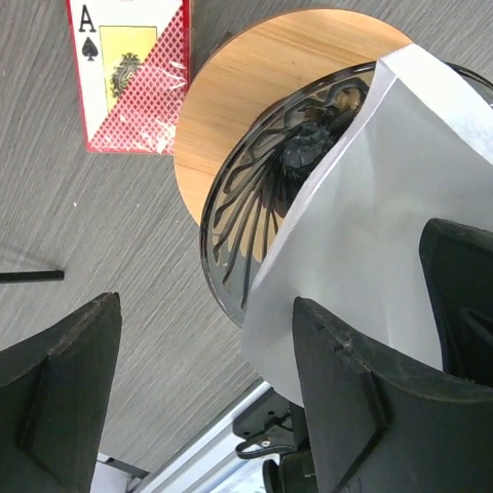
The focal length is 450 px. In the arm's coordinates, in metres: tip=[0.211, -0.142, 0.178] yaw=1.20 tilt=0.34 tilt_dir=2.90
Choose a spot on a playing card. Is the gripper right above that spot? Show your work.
Playing card: at (129, 33)
Going straight down, the gripper lands at: (219, 147)
Offset right in the image ≈ -0.049 m
Offset up in the image ≈ 0.071 m
Image right, in the arm's axes = (cos(yaw), sin(yaw)) = (cos(1.20), sin(1.20)) = (0.362, 0.932)
Image up, in the arm's axes = (-sin(yaw), cos(yaw)) = (-0.932, 0.362)
Move = offset right * image right + offset up * image up = -0.049 * (0.362, 0.932) + 0.071 * (-0.932, 0.362) = (-0.084, -0.020) m
Goal = tip + move = (0.211, -0.142) + (-0.084, -0.020) = (0.127, -0.162) m
Length of the move = sqrt((-0.084)^2 + (-0.020)^2) = 0.086 m
Lined up (within 0.02 m)? 0.086 >= 0.02, so no
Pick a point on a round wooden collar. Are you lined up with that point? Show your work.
Round wooden collar: at (313, 41)
Going straight down, the gripper lands at: (219, 147)
Offset right in the image ≈ 0.038 m
Offset up in the image ≈ 0.074 m
Image right, in the arm's axes = (cos(yaw), sin(yaw)) = (cos(1.20), sin(1.20)) = (0.362, 0.932)
Image up, in the arm's axes = (-sin(yaw), cos(yaw)) = (-0.932, 0.362)
Move = offset right * image right + offset up * image up = 0.038 * (0.362, 0.932) + 0.074 * (-0.932, 0.362) = (-0.055, 0.062) m
Goal = tip + move = (0.211, -0.142) + (-0.055, 0.062) = (0.156, -0.080) m
Length of the move = sqrt((-0.055)^2 + 0.062^2) = 0.083 m
Lined up (within 0.02 m)? 0.083 >= 0.02, so no
